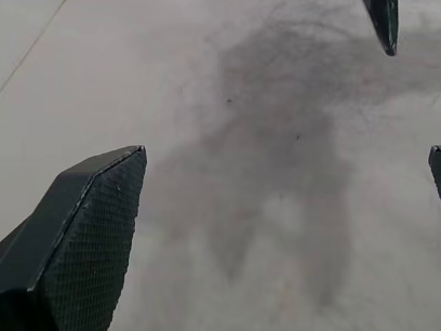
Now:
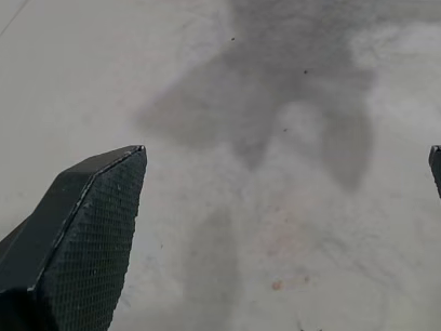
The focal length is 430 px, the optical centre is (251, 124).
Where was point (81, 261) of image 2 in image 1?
on the gripper
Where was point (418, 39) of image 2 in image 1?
[402, 102]
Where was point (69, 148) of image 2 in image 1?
hidden
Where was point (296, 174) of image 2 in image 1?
[293, 238]
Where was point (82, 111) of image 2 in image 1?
hidden
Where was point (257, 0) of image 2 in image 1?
[250, 61]
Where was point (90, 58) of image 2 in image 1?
[88, 119]
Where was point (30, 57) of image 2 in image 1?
[28, 117]
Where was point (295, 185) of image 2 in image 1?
[293, 249]
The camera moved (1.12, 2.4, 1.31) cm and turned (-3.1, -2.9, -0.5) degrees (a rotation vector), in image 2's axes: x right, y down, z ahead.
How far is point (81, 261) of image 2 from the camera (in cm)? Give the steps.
Same point in image 1: it moves with the camera, so can't triangulate
Depth ~ 6.8 cm
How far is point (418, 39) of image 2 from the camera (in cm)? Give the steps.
Same point in image 1: (402, 102)
Lens distortion: small
Without the rotation = (402, 102) rotated by (3.1, 2.9, 0.5) degrees = (428, 79)
Disparity in y = 79 - 39 = 40 px
Pixels from centre = 79 - 124 = -45 px
Depth = (focal length * move down - pixels from centre * move ahead) / disparity = (430 * 2.4 - (-45) * 1.31) / 40 = (1032 - (-58.95)) / 40 = 1090.95 / 40 = 27.3 cm
